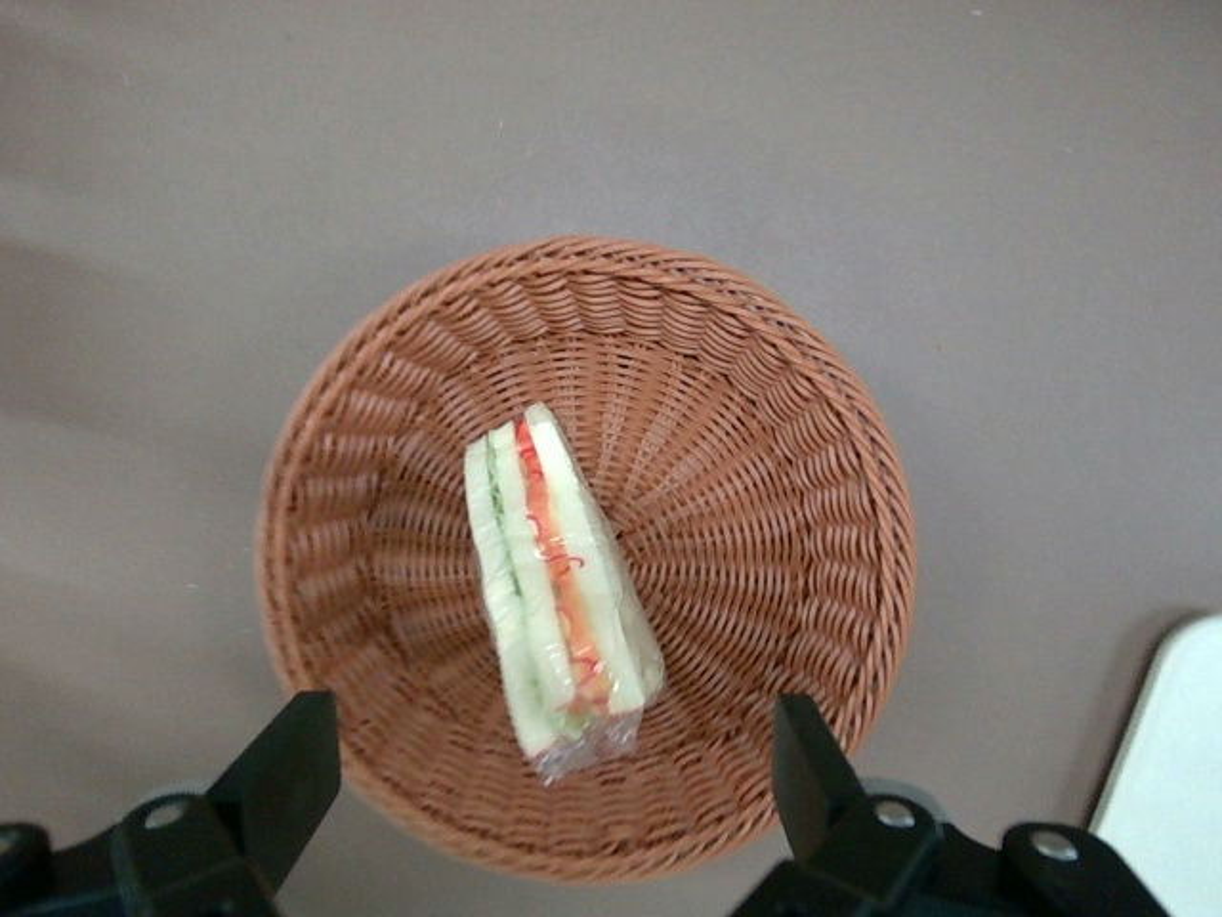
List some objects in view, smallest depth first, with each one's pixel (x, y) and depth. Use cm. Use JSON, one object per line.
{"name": "wrapped sandwich", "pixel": [581, 660], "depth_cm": 27.1}
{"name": "brown wicker basket", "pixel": [753, 488], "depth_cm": 36.9}
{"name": "white tray", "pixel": [1159, 807], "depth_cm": 38.9}

